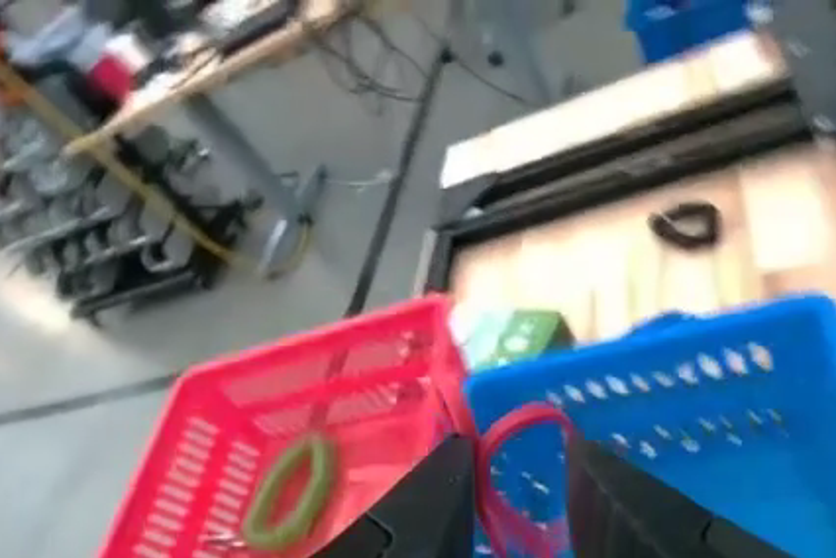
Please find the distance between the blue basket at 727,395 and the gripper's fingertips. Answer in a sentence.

The blue basket at 727,395 sits 11.3 cm from the gripper's fingertips.

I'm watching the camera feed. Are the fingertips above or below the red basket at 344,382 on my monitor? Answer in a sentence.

The fingertips appear below the red basket at 344,382 in the image.

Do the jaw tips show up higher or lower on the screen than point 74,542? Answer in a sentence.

In the photo, the jaw tips appear higher than point 74,542.

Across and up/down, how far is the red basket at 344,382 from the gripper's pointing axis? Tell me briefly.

Move 6.5 cm left and 5.2 cm down.

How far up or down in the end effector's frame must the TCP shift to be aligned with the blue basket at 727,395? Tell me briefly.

It's 2.2 cm down in the gripper's frame.

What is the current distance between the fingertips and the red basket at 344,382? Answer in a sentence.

The gap between the jaw tips and the red basket at 344,382 is about 18.8 cm.

